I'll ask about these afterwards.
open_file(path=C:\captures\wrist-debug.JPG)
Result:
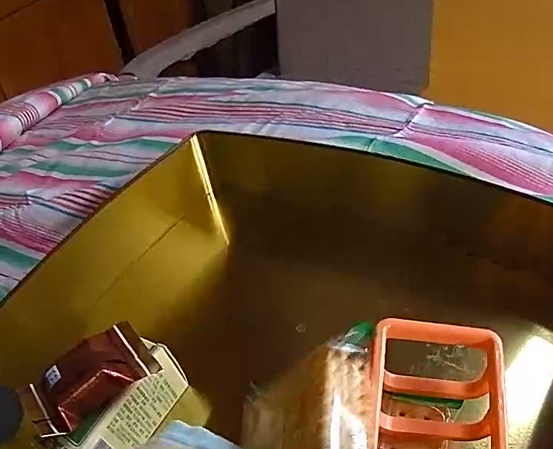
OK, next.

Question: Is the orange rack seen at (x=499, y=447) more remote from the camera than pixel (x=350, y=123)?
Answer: no

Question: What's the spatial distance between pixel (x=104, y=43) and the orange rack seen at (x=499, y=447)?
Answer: approximately 1387 mm

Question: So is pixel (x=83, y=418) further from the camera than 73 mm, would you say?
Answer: yes

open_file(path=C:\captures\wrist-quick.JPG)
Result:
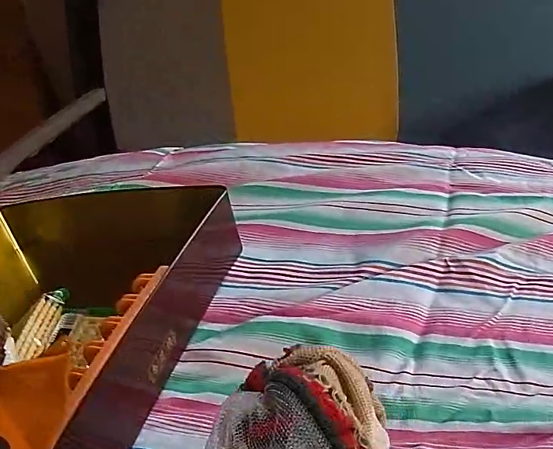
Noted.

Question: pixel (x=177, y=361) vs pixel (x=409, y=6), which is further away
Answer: pixel (x=409, y=6)

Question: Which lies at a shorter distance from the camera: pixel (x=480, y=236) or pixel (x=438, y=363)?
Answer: pixel (x=438, y=363)

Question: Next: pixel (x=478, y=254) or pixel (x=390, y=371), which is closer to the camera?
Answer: pixel (x=390, y=371)

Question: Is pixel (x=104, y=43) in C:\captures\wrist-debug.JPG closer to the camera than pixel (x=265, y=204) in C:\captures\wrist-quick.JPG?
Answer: no

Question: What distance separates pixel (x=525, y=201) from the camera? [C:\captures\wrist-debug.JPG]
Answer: approximately 218 mm

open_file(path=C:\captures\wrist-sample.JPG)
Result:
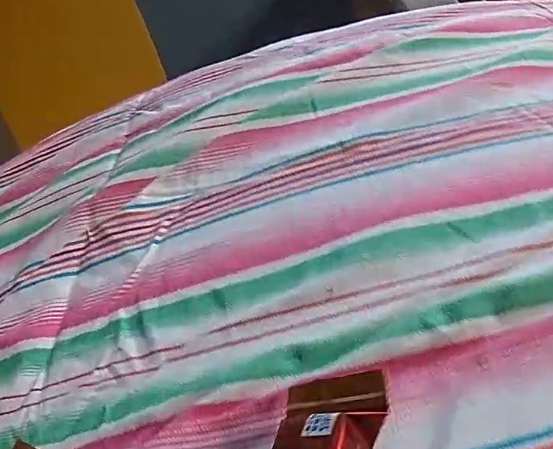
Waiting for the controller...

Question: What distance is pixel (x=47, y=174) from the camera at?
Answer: approximately 360 mm

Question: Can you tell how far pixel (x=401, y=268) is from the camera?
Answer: approximately 176 mm

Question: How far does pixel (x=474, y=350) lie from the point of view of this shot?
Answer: approximately 140 mm

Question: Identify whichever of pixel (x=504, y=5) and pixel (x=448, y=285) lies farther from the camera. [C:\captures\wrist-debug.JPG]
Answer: pixel (x=504, y=5)

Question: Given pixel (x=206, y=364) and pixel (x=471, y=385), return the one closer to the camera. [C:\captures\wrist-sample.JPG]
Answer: pixel (x=471, y=385)

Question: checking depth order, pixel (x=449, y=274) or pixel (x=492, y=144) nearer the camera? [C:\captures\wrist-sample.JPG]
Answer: pixel (x=449, y=274)

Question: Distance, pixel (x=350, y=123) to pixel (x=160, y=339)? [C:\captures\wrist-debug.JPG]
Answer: approximately 251 mm

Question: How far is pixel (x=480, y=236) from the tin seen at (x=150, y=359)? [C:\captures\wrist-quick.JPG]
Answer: approximately 244 mm

